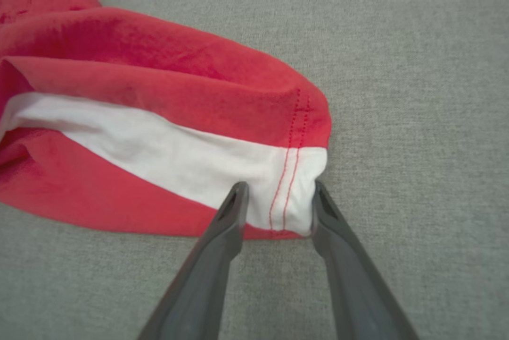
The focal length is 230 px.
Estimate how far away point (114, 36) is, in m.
0.126
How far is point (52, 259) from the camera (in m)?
0.120
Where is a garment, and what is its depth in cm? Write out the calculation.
Location: (131, 114)
Edge pixels: (138, 231), (152, 17)
Size in the image = √((152 - 138)² + (231 - 17)²) = 214 px
True size ≈ 11.1 cm
Distance = focal length × true size / size in the image = 230 × 11.1 / 214 = 11.9 cm
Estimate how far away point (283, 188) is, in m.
0.100
